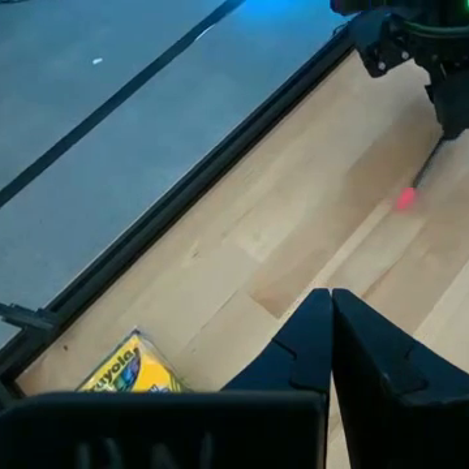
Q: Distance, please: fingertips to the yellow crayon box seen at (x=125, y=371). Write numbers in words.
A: eleven inches
